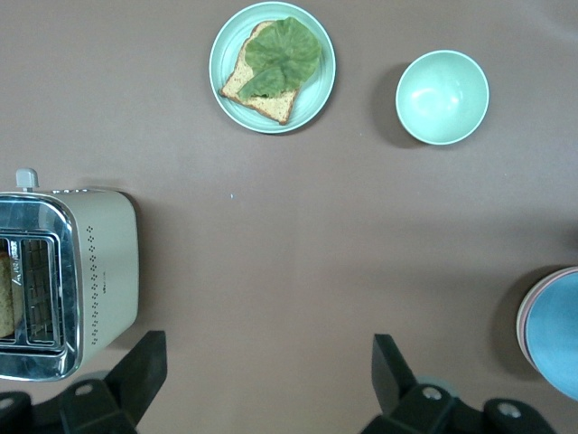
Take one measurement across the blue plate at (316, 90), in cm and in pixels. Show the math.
True size ≈ 19.9 cm
Opposite edges: (212, 47), (331, 87)
Apparent size = √((331 - 212)² + (87 - 47)²) = 126 px
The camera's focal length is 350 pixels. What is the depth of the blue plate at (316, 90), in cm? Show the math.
Distance = focal length × true size / apparent size = 350 × 19.9 / 126 = 55.3 cm
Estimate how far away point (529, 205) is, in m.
0.57
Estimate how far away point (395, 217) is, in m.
0.58
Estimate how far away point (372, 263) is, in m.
0.60
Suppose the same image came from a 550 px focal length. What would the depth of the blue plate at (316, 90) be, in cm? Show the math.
Distance = focal length × true size / apparent size = 550 × 19.9 / 126 = 86.9 cm
